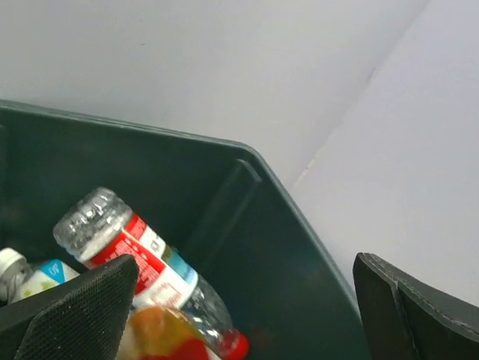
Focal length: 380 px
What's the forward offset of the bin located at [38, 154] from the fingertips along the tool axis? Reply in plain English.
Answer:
Counting only the direction the gripper points, the bin is ahead of the jaw tips by 6.5 inches.
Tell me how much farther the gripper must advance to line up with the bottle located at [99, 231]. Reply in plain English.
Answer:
In the pointing direction, the distance still to close between the jaws and the bottle located at [99, 231] is 4.4 inches.
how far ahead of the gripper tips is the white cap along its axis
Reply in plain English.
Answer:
Depth-wise, along the approach, the white cap lies in front of the fingers by 4.1 inches.
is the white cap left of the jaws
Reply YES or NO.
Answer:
YES
